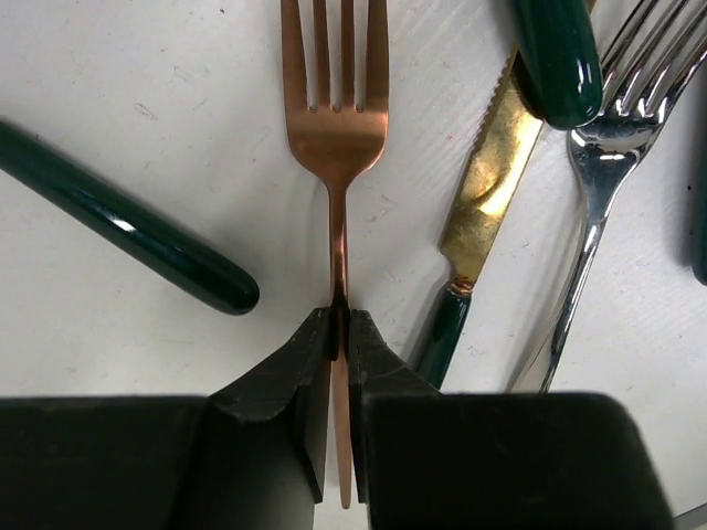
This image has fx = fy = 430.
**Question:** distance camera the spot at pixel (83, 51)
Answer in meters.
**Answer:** 0.099 m

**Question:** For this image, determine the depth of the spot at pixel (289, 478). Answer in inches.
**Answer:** 2.5 in

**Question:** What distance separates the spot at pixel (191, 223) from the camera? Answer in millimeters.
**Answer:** 124 mm

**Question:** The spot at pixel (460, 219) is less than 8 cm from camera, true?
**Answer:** no

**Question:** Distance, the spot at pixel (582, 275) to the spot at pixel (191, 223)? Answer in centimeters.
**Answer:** 12.4 cm

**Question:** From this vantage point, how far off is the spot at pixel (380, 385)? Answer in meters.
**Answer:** 0.081 m

